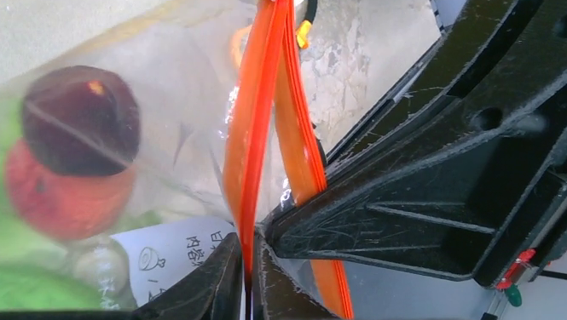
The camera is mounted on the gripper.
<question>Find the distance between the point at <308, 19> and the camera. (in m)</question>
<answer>Its depth is about 0.469 meters.</answer>
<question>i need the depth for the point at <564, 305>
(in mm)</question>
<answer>Looks like 1256 millimeters.</answer>
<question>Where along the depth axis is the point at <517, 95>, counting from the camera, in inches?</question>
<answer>Depth: 4.5 inches.</answer>
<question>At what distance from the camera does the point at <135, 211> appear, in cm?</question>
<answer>Somewhere near 33.2 centimeters.</answer>
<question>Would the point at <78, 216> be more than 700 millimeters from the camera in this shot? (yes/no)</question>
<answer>No.</answer>
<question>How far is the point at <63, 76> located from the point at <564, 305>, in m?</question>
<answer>My estimate is 1.589 meters.</answer>
